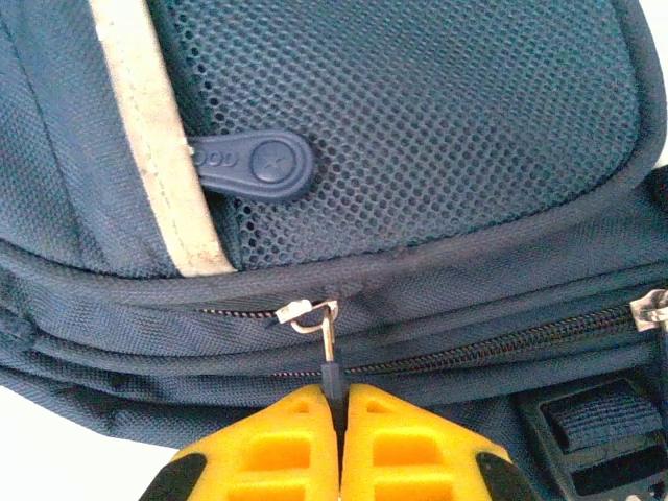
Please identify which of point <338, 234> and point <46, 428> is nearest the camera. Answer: Point <338, 234>.
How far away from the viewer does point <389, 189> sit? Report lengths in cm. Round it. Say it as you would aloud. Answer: Nine centimetres.
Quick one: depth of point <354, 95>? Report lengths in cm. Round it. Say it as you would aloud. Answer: Nine centimetres.
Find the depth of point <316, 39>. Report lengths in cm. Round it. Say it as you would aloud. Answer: Nine centimetres.
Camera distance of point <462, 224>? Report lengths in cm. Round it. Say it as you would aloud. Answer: Nine centimetres.
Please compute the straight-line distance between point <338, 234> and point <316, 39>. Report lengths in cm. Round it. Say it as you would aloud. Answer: Four centimetres.
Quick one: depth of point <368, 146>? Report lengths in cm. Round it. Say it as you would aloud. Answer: Nine centimetres.
